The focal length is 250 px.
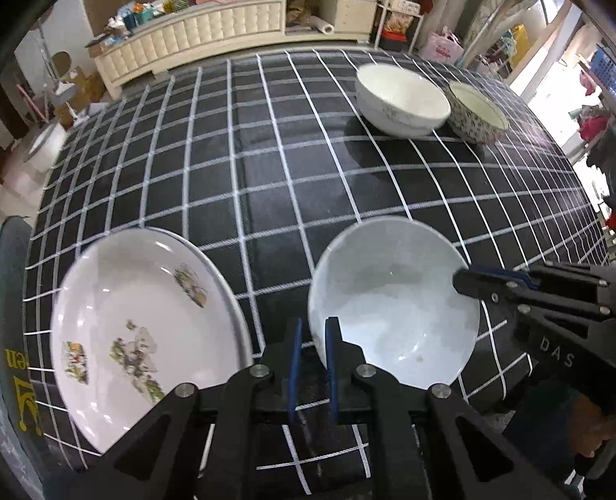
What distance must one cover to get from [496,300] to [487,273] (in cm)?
2.2

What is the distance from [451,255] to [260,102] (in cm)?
27.2

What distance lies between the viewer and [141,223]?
0.638ft

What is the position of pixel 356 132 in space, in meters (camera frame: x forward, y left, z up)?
(0.247, -0.053, 0.132)

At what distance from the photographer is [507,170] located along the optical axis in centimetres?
25.5

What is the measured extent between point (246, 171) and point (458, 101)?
0.268m

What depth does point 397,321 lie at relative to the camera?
0.157m

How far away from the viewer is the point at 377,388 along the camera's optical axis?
0.065 meters

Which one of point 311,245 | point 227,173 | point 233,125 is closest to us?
point 311,245

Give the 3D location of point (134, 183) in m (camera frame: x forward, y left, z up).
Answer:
(0.211, 0.191, 0.075)

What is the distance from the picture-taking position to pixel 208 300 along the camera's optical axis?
137 millimetres

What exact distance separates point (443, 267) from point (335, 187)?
0.389 ft

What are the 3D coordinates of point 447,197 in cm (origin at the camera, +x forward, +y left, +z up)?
(22.3, -14.6, 5.7)

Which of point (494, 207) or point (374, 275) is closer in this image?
point (374, 275)

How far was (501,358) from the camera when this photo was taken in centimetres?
16.3

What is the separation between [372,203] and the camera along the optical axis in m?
0.213

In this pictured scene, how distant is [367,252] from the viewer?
0.499 ft

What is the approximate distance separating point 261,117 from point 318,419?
0.302m

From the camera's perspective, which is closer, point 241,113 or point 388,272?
point 388,272

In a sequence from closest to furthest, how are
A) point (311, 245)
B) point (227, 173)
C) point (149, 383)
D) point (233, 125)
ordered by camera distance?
point (149, 383) → point (311, 245) → point (227, 173) → point (233, 125)

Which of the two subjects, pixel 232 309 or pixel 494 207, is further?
pixel 494 207

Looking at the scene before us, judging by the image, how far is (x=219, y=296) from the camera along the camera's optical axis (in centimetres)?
12.9

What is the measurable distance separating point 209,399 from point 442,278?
0.151 metres
